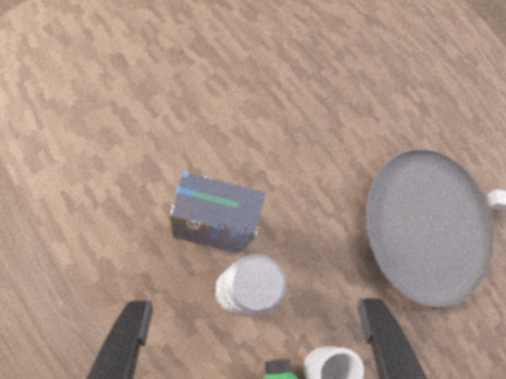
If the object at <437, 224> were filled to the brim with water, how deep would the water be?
approximately 16 millimeters
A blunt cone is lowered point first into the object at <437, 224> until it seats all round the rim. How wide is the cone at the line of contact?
approximately 228 millimeters
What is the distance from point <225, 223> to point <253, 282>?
approximately 64 millimeters
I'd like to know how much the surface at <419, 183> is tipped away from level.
approximately 0 degrees
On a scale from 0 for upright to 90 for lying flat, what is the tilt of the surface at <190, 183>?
approximately 90 degrees
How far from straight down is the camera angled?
approximately 20 degrees
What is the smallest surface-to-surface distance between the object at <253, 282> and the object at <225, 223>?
approximately 18 millimeters
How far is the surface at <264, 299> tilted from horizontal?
approximately 0 degrees
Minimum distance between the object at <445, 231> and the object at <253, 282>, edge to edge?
approximately 153 millimeters
